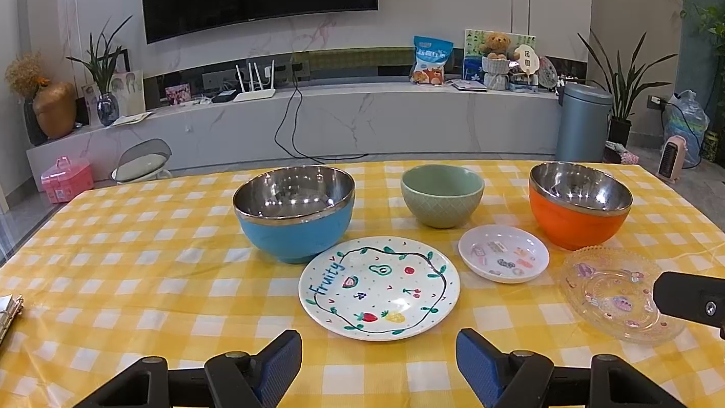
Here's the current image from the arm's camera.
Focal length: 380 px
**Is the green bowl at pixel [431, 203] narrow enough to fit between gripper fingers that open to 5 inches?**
yes

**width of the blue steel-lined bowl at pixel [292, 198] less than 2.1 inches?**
no

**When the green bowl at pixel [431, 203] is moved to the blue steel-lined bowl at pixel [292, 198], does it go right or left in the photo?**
left

